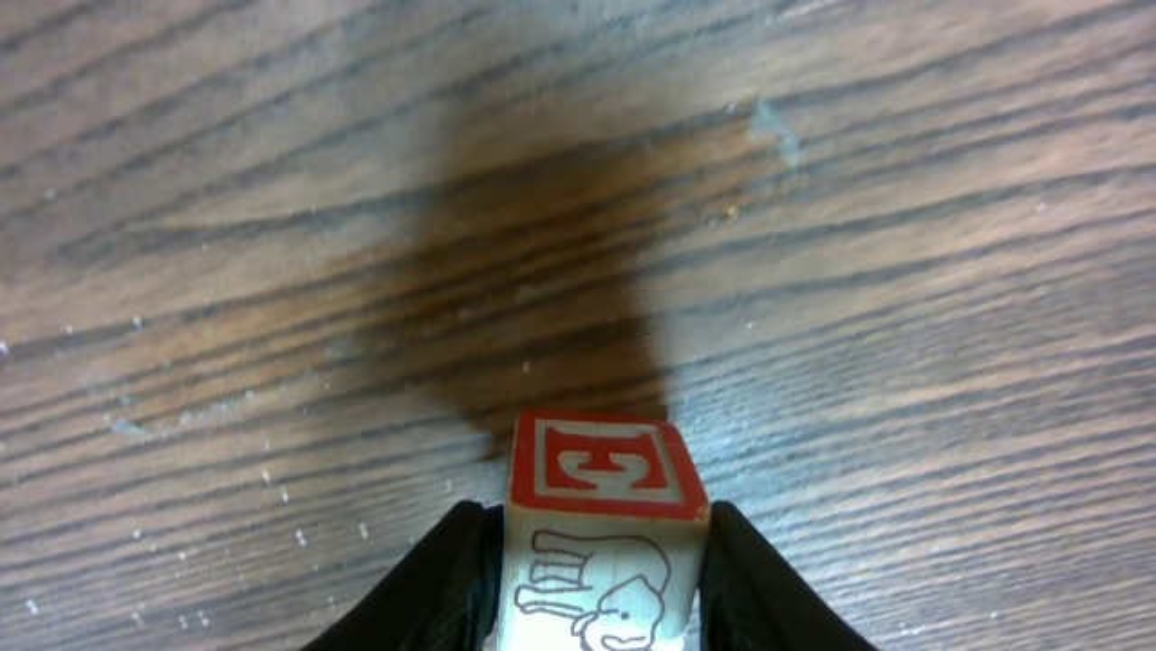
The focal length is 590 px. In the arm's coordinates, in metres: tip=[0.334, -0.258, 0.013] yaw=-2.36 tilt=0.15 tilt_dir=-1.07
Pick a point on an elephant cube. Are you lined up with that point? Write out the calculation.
Elephant cube: pixel (607, 514)
Where the gripper would land: (573, 534)
Gap right in the picture ≈ 0.004 m
Gap up in the picture ≈ 0.010 m
Picture right, in the arm's axes = (cos(yaw), sin(yaw)) = (cos(-2.36), sin(-2.36)) = (-0.710, -0.704)
Picture up, in the arm's axes = (-sin(yaw), cos(yaw)) = (0.704, -0.710)
Move = gap right · picture right + gap up · picture up = 0.004 · (-0.710, -0.704) + 0.010 · (0.704, -0.710) = (0.004, -0.010) m
Target = tip + move = (0.334, -0.258) + (0.004, -0.010) = (0.338, -0.268) m
Distance to move = √(0.004² + (-0.010)²) = 0.011 m
Lined up (within 0.02 m)? 0.011 < 0.02, so yes
